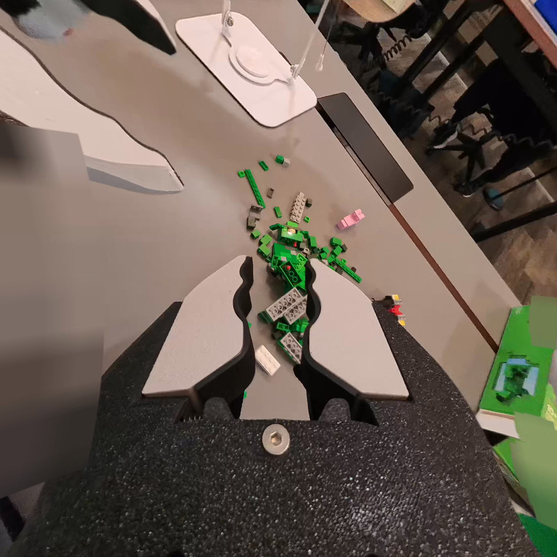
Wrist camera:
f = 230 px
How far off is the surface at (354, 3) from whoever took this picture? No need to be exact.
about 12 inches
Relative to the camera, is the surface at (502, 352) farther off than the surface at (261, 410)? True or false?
true
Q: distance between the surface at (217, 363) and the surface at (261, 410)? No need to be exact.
about 9 inches
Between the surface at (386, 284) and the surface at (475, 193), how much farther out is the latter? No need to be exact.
about 67 inches
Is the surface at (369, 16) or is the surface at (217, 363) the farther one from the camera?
the surface at (369, 16)
